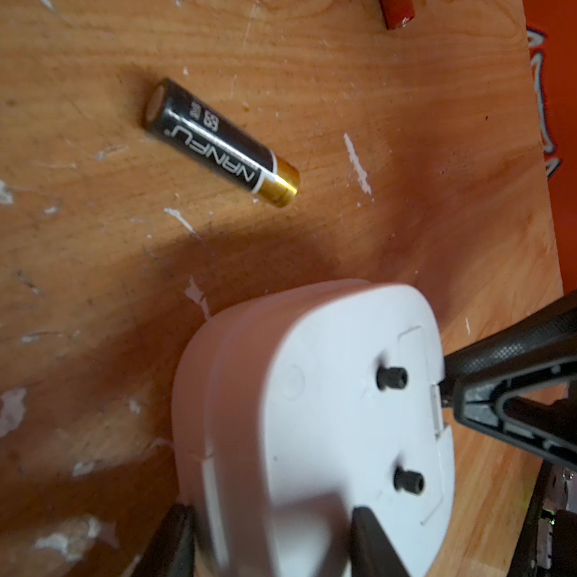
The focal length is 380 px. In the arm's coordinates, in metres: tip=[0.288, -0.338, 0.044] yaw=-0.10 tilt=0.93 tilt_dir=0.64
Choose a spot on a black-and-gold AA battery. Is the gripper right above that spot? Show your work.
Black-and-gold AA battery: at (181, 120)
Going straight down, the gripper lands at: (282, 526)
Offset right in the image ≈ -0.022 m
Offset up in the image ≈ 0.096 m
Image right, in the arm's axes = (cos(yaw), sin(yaw)) = (cos(-0.10), sin(-0.10)) = (0.995, -0.100)
Image up, in the arm's axes = (-sin(yaw), cos(yaw)) = (0.100, 0.995)
Move = offset right × image right + offset up × image up = -0.022 × (0.995, -0.100) + 0.096 × (0.100, 0.995) = (-0.012, 0.098) m
New position = tip + move = (0.288, -0.338) + (-0.012, 0.098) = (0.276, -0.240) m
Length of the move = √((-0.012)² + 0.098²) = 0.099 m
Lined up (within 0.02 m)? 0.099 ≥ 0.02, so no
